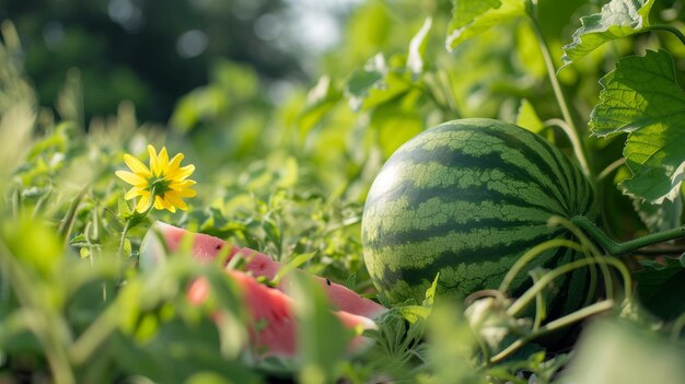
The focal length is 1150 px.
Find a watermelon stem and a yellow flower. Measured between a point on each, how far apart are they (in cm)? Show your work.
Watermelon stem: at (554, 327), depth ≈ 92.5 cm
Yellow flower: at (158, 181), depth ≈ 110.2 cm
Difference across the image ≈ 36.6 cm
Depth difference = 110.2 - 92.5 = 17.7 cm
Straight-line distance = √(difference across the image² + depth difference²) = √(36.6² + 17.7²) = 40.7 cm
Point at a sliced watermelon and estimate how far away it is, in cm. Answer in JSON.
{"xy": [252, 265], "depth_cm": 114.7}
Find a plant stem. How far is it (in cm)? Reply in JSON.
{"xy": [559, 95], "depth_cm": 136.6}
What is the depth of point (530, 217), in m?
1.162
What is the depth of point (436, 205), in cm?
117.0
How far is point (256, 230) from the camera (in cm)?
139.0
